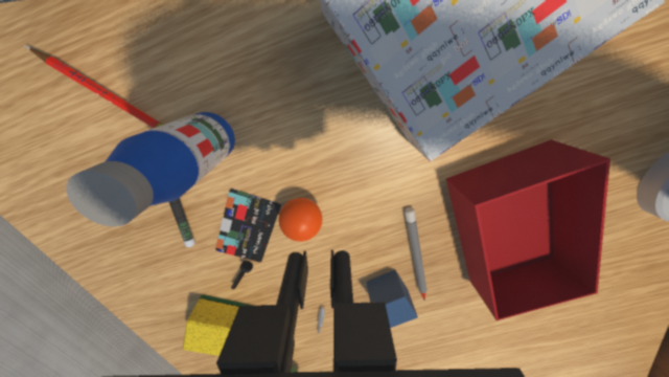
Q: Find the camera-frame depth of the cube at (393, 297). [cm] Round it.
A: Somewhere near 27 cm.
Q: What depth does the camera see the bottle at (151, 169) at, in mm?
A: 130 mm, roughly.
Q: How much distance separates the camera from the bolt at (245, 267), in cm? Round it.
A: Estimated at 28 cm.
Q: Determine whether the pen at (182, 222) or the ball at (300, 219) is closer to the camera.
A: It looks like the ball is nearer.
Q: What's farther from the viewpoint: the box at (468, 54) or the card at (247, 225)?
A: That's the card.
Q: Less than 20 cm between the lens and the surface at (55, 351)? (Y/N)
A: N
